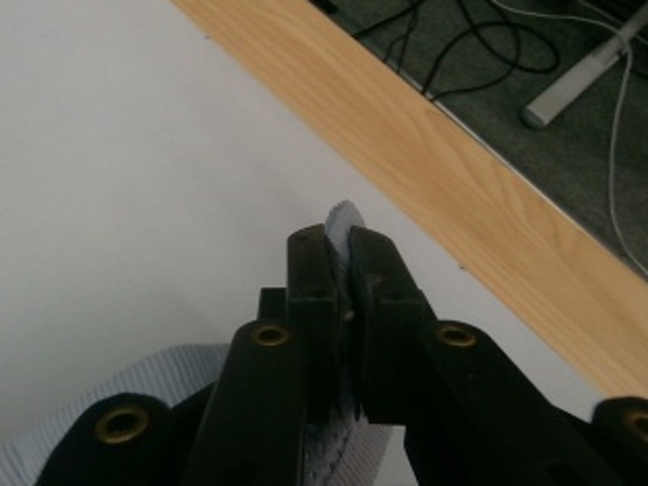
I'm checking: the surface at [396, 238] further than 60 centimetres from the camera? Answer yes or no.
No
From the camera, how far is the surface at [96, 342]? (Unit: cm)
18.4
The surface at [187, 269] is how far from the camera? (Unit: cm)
20.8
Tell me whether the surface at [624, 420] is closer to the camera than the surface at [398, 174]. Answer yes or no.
Yes
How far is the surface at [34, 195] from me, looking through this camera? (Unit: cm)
20.4
